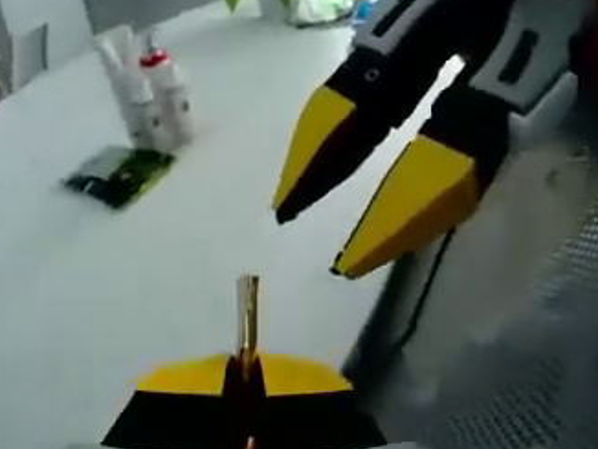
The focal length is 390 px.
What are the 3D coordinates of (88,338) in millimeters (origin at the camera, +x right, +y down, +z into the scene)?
(-178, 105, 295)

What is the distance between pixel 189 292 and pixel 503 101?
0.30m

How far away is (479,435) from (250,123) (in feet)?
1.62

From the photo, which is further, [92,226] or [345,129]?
[92,226]

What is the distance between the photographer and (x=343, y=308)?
31.0 cm

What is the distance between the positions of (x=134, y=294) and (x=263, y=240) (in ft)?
0.43

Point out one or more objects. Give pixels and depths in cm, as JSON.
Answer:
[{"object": "bottles", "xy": [149, 90], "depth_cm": 46.1}, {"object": "worktop", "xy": [21, 270], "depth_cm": 35.5}]

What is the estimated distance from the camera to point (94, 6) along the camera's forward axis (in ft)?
9.83

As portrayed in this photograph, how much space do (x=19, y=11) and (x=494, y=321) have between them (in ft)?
10.07

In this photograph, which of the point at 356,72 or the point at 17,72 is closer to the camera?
the point at 356,72

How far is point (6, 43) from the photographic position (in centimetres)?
196.8

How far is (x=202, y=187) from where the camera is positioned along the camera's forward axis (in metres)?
0.45

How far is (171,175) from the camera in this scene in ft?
1.56

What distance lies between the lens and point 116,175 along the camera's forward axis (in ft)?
1.56

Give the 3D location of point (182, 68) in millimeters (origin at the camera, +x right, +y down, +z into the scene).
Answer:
(-260, -352, 805)

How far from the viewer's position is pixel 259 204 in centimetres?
41.7

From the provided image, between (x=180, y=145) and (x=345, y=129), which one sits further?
(x=180, y=145)

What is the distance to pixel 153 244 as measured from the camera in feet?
1.25
